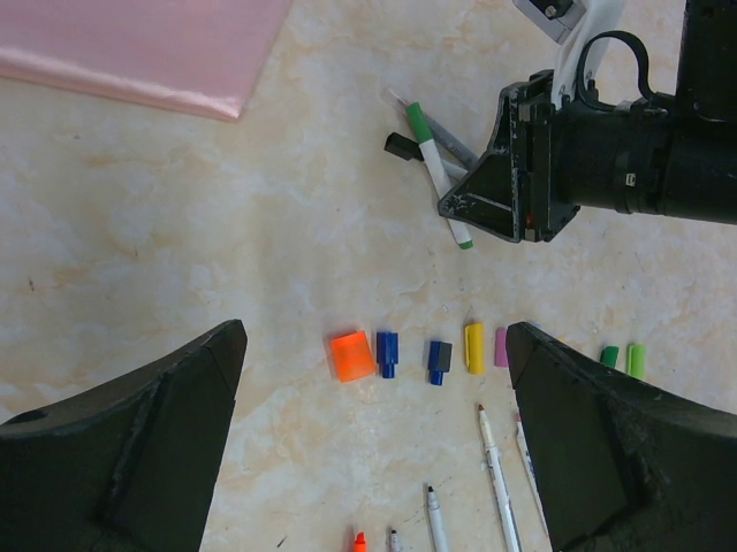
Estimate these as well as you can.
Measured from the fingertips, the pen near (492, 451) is 25.4 cm away.
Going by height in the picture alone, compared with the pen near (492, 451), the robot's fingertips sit higher.
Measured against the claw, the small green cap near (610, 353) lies right.
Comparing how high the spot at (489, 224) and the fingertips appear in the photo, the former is higher.
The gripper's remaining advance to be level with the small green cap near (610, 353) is 13.4 cm.
